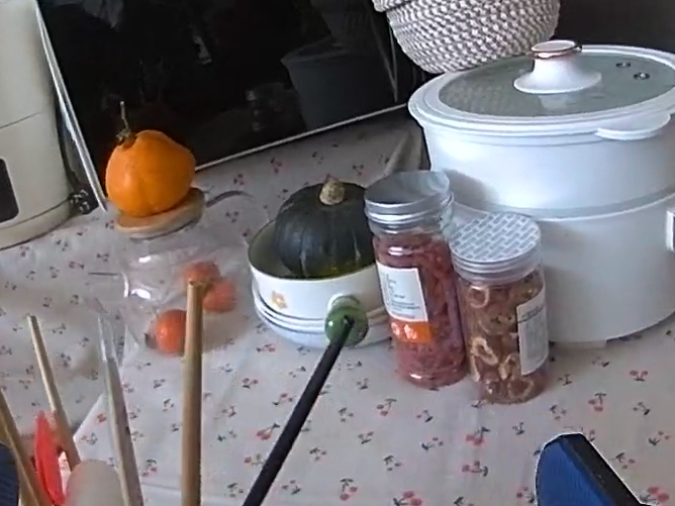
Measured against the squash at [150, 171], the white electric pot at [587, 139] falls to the right in the image.
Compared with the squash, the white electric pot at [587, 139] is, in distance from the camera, closer.
